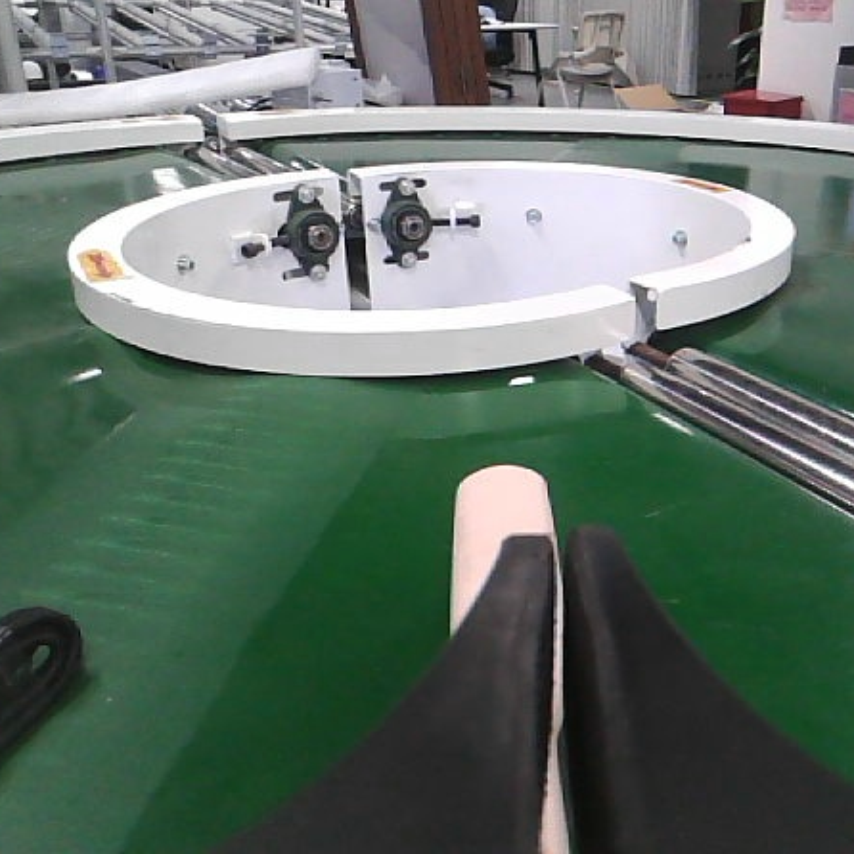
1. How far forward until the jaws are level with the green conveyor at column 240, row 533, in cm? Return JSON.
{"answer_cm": 29.8}
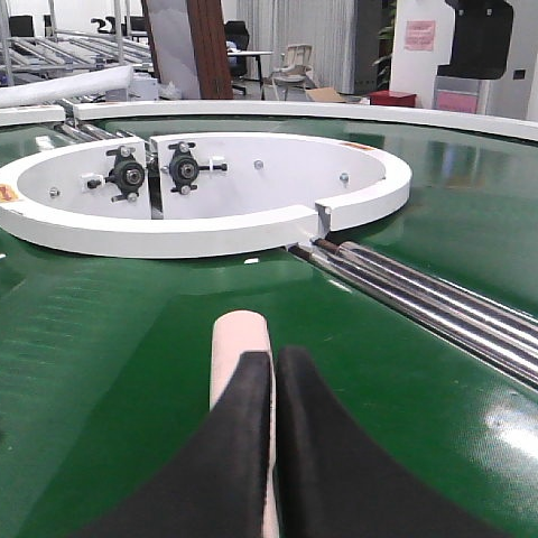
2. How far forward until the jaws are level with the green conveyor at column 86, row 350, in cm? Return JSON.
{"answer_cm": 29.7}
